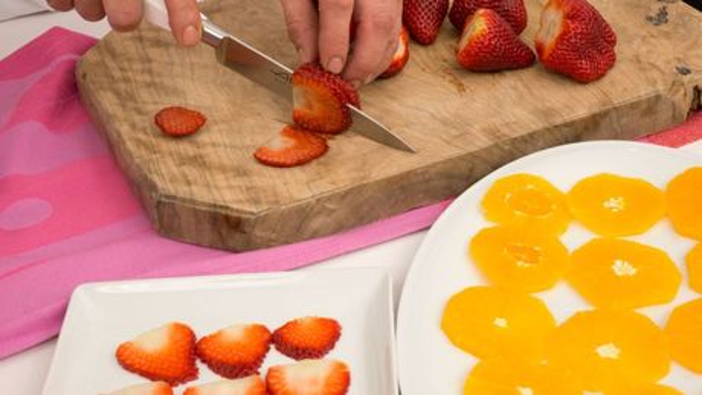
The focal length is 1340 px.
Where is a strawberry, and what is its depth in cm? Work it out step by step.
Position in the image: (162, 354)
Edges: (116, 356), (194, 353)
Span in pixels = √((194 − 116)² + (356 − 353)²) = 78 px
Real span ≈ 4.4 cm
Depth = focal length × real span / span in pixels = 1340 × 4.4 / 78 = 75.6 cm
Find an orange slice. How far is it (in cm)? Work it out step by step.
Position in the image: (623, 273)
Edges: (571, 267), (681, 281)
Span in pixels = √((681 − 571)² + (281 − 267)²) = 111 px
Real span ≈ 6.5 cm
Depth = focal length × real span / span in pixels = 1340 × 6.5 / 111 = 78.5 cm
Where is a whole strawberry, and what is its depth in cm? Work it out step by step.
Position in the image: (492, 44)
Edges: (463, 32), (533, 61)
Span in pixels = √((533 − 463)² + (61 − 32)²) = 76 px
Real span ≈ 5.3 cm
Depth = focal length × real span / span in pixels = 1340 × 5.3 / 76 = 93.4 cm
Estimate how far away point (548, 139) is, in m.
0.900
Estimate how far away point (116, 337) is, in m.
0.775
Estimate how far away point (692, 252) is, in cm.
80.6
